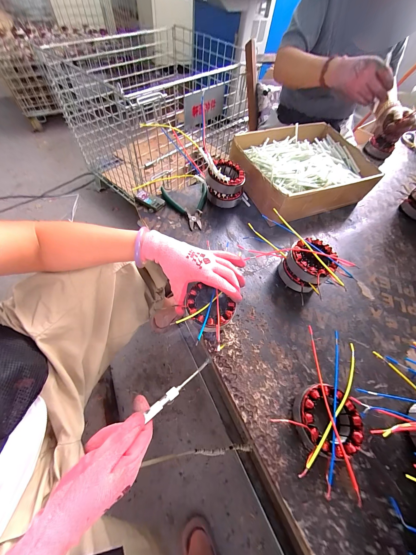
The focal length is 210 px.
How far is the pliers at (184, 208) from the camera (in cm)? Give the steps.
Opposite edges: (192, 184), (192, 230)
Actual size across the view ~ 11.2 cm
Size in the image = 230 - 184 = 46 px
Distance from the camera = focal length * actual size / size in the image = 210 * 11.2 / 46 = 51.1 cm
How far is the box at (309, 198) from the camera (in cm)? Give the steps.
Opposite edges: (244, 172), (382, 172)
Actual size across the view ~ 36.6 cm
Size in the image = 382 - 244 = 138 px
Distance from the camera = focal length * actual size / size in the image = 210 * 36.6 / 138 = 55.7 cm
